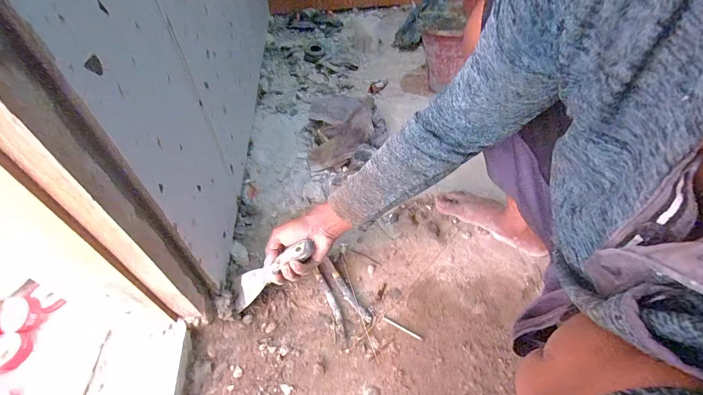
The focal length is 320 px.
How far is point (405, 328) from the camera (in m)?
0.550
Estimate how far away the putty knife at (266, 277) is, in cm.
54.3
